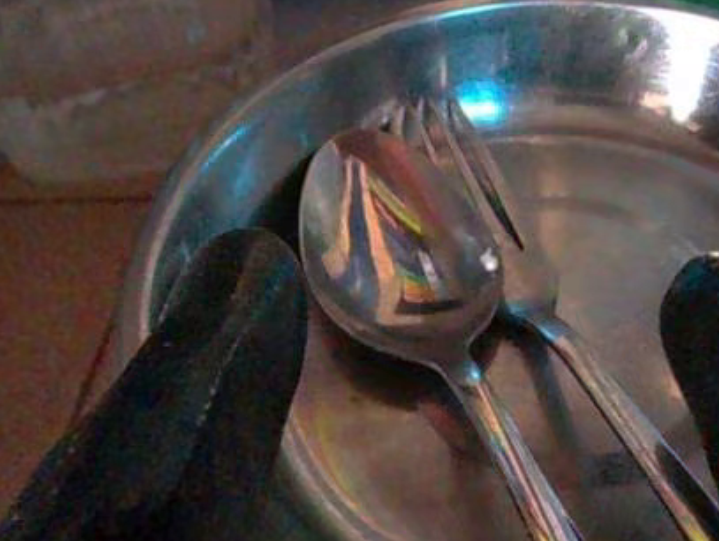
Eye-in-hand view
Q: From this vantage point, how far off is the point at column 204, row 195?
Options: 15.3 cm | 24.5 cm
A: 15.3 cm
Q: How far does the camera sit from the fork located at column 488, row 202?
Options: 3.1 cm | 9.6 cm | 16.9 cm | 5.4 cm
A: 16.9 cm
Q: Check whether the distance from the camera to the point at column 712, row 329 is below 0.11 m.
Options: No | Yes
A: Yes
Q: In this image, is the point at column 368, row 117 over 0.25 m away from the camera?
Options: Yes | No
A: No
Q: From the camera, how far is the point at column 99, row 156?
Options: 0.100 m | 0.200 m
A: 0.200 m
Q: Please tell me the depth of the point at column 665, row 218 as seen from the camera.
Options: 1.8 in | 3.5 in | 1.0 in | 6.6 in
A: 6.6 in
